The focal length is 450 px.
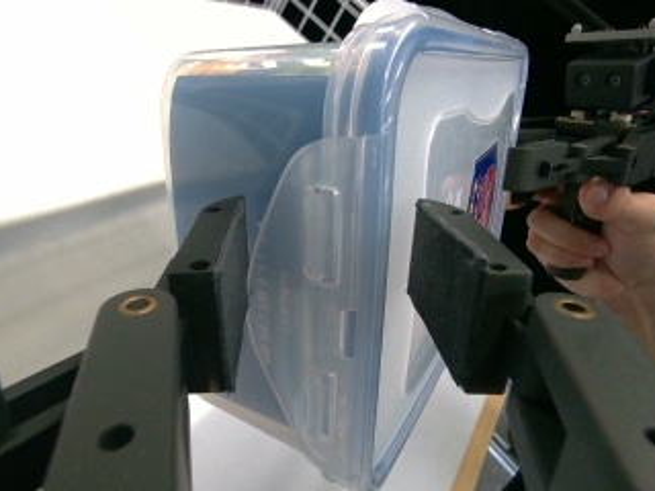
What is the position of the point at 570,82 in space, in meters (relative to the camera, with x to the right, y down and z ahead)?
(0.157, -0.105, 0.296)

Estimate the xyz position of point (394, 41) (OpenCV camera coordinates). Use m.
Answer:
(0.016, -0.050, 0.110)

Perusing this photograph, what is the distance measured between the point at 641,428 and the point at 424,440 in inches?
16.94

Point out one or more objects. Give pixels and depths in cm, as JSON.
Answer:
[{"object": "box", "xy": [420, 131], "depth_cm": 14.6}]

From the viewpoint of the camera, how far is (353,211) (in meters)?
0.12

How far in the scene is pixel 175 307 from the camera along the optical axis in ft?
0.24

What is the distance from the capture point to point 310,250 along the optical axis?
129mm

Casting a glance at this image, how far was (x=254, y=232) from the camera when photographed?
0.483 feet

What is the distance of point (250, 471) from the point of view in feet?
1.06

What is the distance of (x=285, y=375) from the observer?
0.15 metres

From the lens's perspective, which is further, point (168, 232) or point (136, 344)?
point (168, 232)

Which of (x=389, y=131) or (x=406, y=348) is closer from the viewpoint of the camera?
(x=389, y=131)

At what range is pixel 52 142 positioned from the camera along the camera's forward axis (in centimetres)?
40.6

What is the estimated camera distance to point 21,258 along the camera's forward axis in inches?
12.25

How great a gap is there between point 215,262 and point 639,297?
32.6cm

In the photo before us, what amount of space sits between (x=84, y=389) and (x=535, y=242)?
0.32m

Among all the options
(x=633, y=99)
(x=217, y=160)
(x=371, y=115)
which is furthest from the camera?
(x=633, y=99)

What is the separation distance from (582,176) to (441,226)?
0.19 meters
